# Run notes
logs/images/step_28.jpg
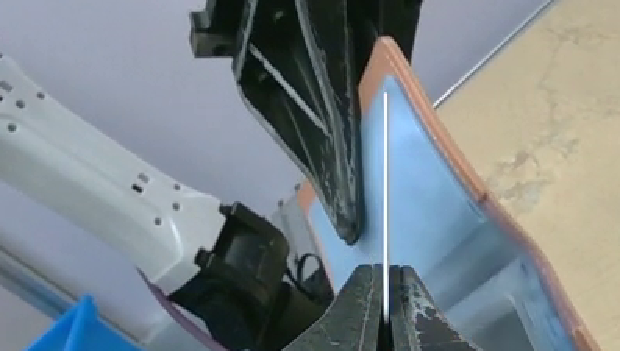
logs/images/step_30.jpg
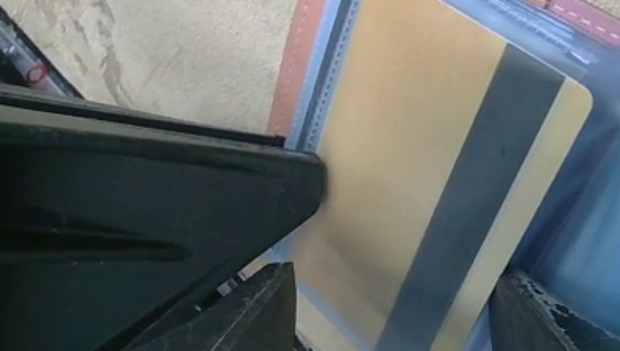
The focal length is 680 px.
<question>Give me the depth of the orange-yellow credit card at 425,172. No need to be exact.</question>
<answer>149 millimetres</answer>
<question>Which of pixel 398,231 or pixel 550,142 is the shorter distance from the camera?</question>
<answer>Pixel 550,142</answer>
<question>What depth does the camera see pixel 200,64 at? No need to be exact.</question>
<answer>205 millimetres</answer>
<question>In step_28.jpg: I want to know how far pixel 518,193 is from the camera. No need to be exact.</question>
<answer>538 millimetres</answer>
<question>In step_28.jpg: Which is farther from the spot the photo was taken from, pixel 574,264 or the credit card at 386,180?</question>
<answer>Pixel 574,264</answer>
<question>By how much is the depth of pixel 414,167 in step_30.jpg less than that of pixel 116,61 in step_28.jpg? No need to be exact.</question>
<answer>601 millimetres</answer>
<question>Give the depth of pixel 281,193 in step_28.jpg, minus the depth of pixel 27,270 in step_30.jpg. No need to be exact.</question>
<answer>705 millimetres</answer>
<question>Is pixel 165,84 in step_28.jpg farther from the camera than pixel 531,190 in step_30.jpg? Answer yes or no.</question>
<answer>Yes</answer>
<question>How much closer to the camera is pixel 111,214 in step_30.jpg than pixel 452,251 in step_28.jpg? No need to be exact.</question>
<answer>51 millimetres</answer>
